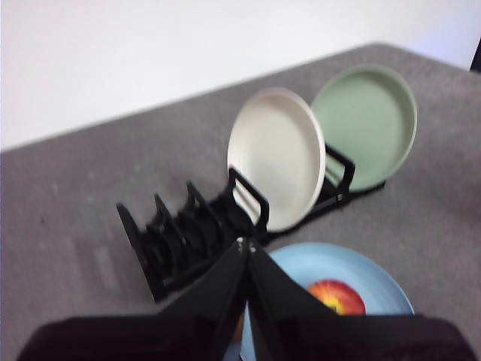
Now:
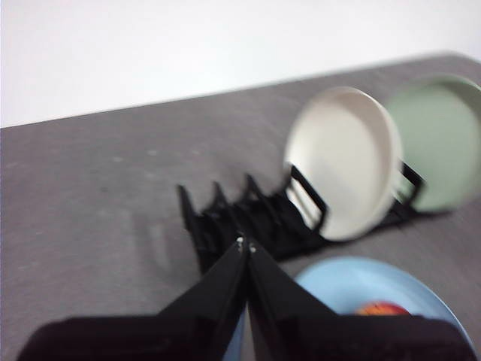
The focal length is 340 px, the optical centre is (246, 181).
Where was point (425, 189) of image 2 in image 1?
[358, 172]
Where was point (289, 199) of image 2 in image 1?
[235, 200]
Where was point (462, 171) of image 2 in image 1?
[388, 150]
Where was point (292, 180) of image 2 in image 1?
[236, 181]
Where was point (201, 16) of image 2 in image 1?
[126, 33]
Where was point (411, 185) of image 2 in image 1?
[345, 169]
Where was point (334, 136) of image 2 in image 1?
[266, 133]
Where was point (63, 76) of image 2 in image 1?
out of view
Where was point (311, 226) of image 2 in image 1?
[256, 222]
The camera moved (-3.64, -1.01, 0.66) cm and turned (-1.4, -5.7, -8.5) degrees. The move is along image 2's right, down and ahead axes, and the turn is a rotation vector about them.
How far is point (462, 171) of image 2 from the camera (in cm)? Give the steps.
Same point in image 1: (388, 150)
Lens distortion: small
Corrected for the turn = (388, 150) rotated by (1.4, 5.7, 8.5) degrees = (434, 165)
Disparity in x = 434 - 462 = -28 px
Pixels from centre = 434 - 246 = 188 px
Depth = (focal length * move right - pixels from centre * move ahead) / disparity = (340 * (-3.64) - 188 * 0.66) / (-28) = (-1237.6 - 124.08) / (-28) = -1361.68 / (-28) = 48.6 cm
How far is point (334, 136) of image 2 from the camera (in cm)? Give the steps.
Same point in image 1: (266, 133)
Lens distortion: small
Corrected for the turn = (266, 133) rotated by (1.4, 5.7, 8.5) degrees = (308, 130)
Disparity in x = 308 - 334 = -26 px
Pixels from centre = 308 - 246 = 62 px
Depth = (focal length * move right - pixels from centre * move ahead) / disparity = (340 * (-3.64) - 62 * 0.66) / (-26) = (-1237.6 - 40.92) / (-26) = -1278.52 / (-26) = 49.2 cm
